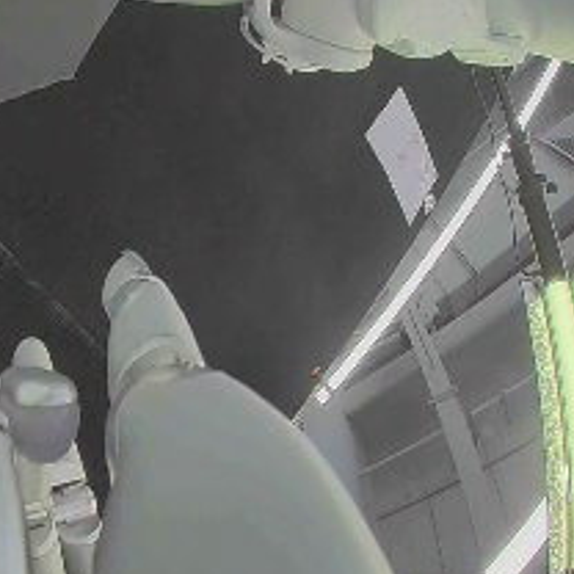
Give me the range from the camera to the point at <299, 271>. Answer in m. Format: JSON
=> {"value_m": 1.183}
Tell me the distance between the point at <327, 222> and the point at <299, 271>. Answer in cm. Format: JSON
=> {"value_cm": 15.0}
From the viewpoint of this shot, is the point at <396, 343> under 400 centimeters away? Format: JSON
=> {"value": true}
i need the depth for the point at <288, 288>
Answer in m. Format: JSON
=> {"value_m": 1.178}
